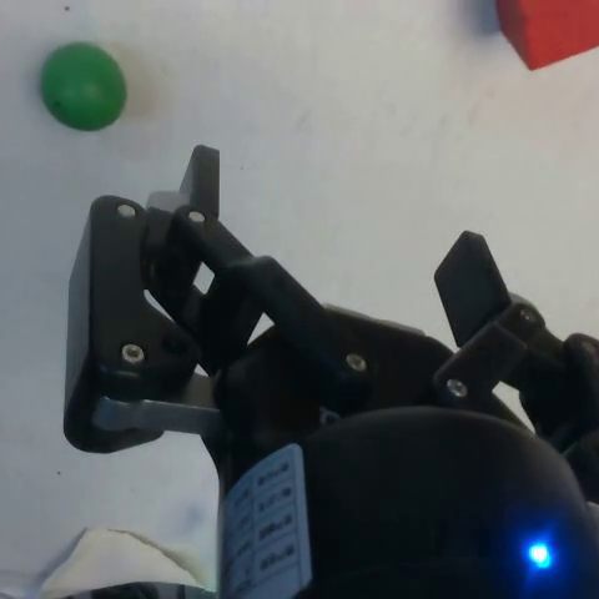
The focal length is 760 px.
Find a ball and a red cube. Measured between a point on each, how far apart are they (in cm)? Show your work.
Ball: pixel (84, 84), depth ~ 38.0 cm
Red cube: pixel (562, 29), depth ~ 35.5 cm
Offset across the image ~ 22.8 cm
Depth offset = 38.0 - 35.5 = 2.5 cm
Distance = sqrt(offset across the image**2 + depth offset**2) = sqrt(22.8**2 + 2.5**2) = 22.9 cm
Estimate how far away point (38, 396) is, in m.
0.593
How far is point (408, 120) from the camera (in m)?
0.440
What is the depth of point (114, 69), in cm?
38.8
